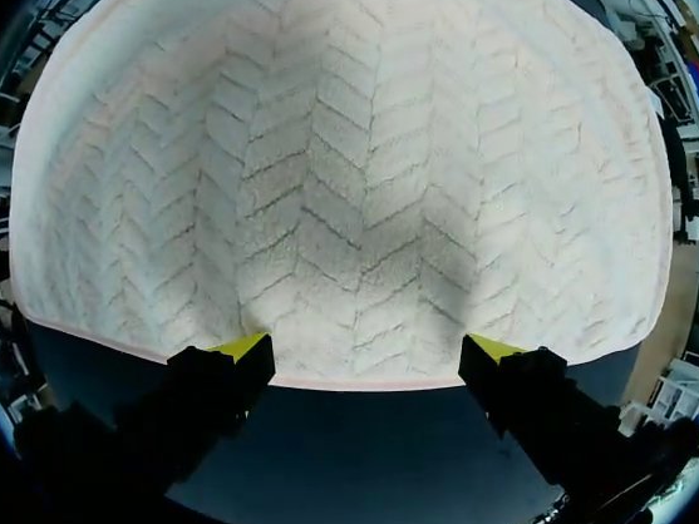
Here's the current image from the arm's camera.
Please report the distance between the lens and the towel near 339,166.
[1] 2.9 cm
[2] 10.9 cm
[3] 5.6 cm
2

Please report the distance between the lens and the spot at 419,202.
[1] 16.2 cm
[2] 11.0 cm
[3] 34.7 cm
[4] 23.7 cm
2

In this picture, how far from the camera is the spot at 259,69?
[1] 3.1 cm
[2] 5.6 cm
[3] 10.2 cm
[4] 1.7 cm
3

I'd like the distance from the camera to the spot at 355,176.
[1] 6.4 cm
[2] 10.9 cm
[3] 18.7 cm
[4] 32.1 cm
2

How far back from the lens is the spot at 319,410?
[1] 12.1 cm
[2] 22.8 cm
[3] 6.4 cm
1

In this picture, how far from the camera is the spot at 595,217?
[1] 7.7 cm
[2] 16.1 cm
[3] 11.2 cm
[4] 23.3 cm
3

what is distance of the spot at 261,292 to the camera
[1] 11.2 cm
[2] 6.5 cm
1

